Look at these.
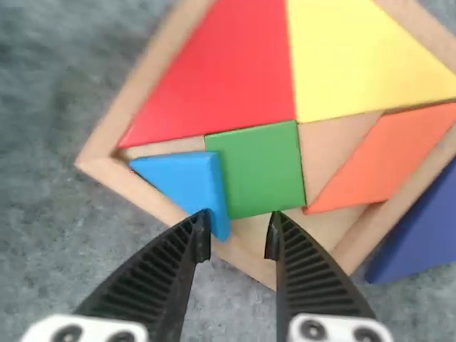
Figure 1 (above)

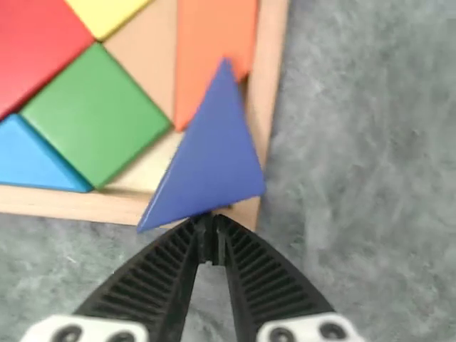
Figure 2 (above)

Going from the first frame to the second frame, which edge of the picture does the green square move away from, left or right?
Right.
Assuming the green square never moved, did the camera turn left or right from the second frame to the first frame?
Left.
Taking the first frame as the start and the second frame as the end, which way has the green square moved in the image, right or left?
Left.
